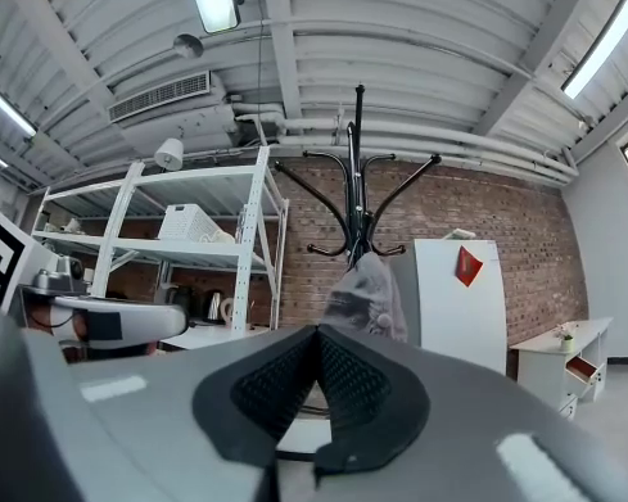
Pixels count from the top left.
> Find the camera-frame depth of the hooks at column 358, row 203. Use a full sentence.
Measured from the camera, the hooks at column 358, row 203 are 43 cm away.
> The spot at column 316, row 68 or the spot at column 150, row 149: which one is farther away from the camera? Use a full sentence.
Of the spot at column 316, row 68 and the spot at column 150, row 149, the more remote from the camera is the spot at column 150, row 149.
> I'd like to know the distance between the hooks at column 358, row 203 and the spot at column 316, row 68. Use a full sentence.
The segment joining the hooks at column 358, row 203 and the spot at column 316, row 68 has a length of 149 cm.
